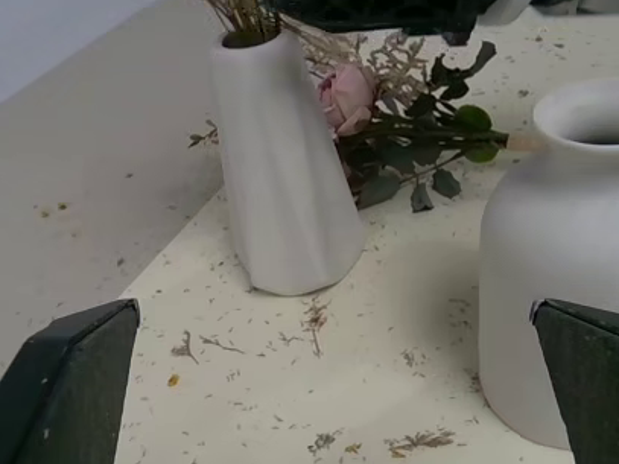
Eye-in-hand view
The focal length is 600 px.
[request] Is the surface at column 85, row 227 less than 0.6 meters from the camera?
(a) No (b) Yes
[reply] (b) Yes
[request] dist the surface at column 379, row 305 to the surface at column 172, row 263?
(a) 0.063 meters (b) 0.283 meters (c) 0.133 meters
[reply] (c) 0.133 meters
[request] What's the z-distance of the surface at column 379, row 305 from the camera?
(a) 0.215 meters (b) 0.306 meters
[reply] (b) 0.306 meters
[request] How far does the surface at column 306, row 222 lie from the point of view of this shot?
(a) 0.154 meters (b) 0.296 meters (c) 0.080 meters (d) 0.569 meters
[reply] (b) 0.296 meters
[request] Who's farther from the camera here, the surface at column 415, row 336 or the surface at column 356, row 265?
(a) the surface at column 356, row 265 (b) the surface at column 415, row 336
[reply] (a) the surface at column 356, row 265
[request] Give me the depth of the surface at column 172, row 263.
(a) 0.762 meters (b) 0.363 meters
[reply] (b) 0.363 meters
